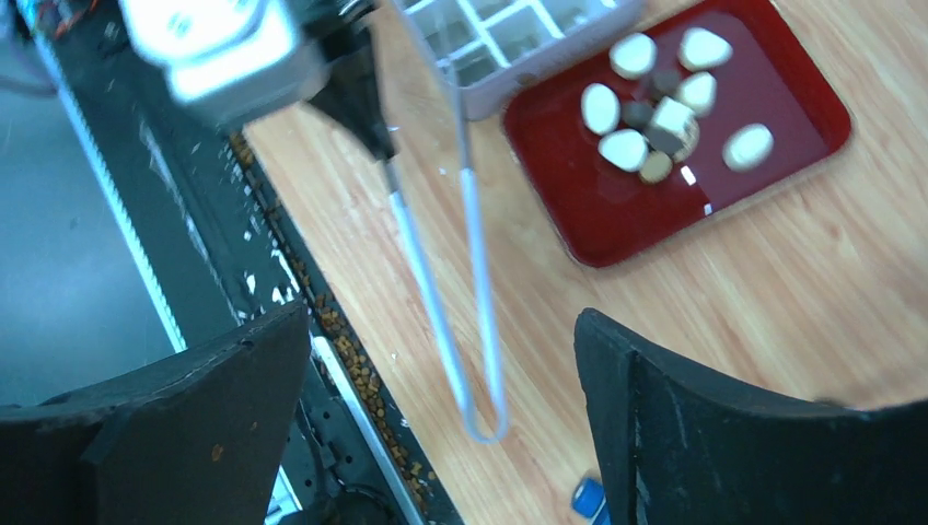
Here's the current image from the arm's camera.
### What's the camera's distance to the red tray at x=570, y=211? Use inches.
15.4 inches, roughly.

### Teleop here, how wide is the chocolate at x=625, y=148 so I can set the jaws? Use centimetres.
3.6 centimetres wide.

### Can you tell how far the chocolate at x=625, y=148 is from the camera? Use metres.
The chocolate at x=625, y=148 sits about 0.371 metres away.

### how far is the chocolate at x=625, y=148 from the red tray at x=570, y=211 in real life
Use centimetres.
Looks like 6.5 centimetres.

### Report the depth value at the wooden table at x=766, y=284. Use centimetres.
Its depth is about 36.5 centimetres.

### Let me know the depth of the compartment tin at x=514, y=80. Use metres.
The camera is 0.377 metres from the compartment tin at x=514, y=80.

